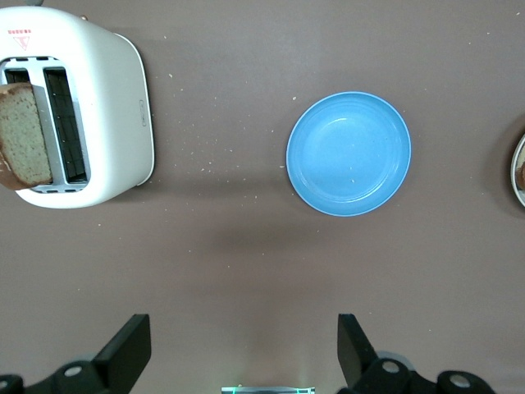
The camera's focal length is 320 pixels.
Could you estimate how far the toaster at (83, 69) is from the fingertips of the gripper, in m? 0.331 meters
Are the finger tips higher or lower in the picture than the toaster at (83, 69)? lower
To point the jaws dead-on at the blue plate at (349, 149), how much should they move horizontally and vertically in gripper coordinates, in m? 0.146 meters right, 0.114 meters up
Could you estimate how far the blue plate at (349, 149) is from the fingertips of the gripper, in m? 0.410 meters
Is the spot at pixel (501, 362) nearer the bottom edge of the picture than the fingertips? yes
